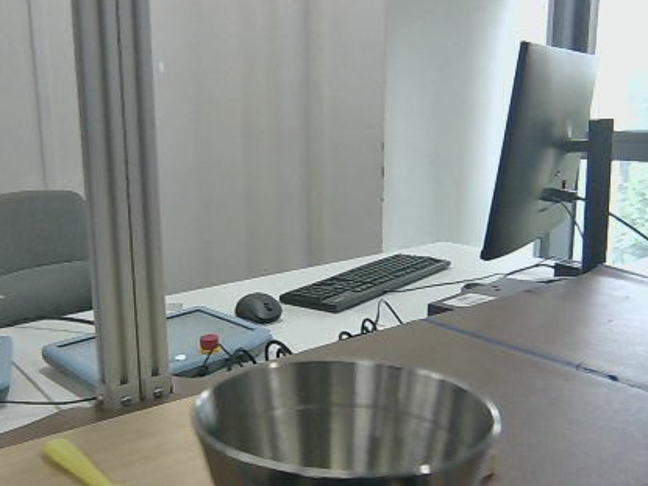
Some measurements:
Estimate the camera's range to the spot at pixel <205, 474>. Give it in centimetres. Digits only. 51.2
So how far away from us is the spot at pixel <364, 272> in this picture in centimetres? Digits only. 155.7
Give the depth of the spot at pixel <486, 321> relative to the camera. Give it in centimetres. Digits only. 93.0
